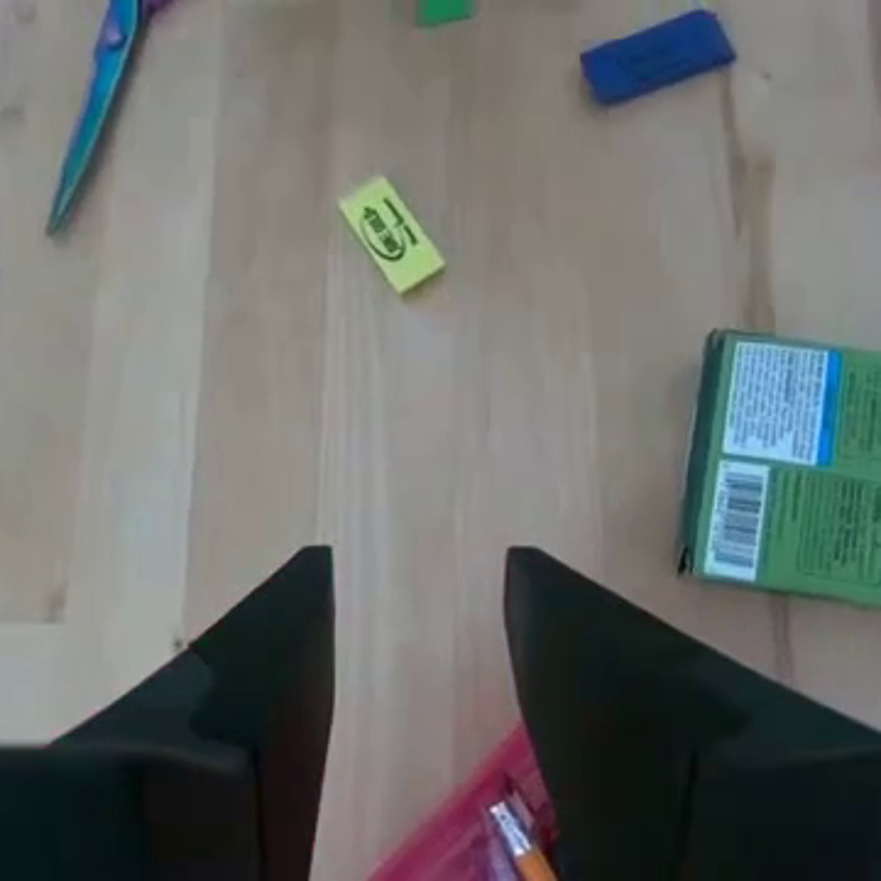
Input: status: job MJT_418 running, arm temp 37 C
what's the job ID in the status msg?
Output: The job ID is MJT_418.
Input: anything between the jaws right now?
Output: no, the gripper is open and empty
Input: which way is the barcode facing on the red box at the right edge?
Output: that box is green; barcode faces up
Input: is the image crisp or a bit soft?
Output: a bit soft, fine print is blurry
Input: fingertips to the yellow eraser seen at (392, 236) under 100 mm? True or false?
Output: false
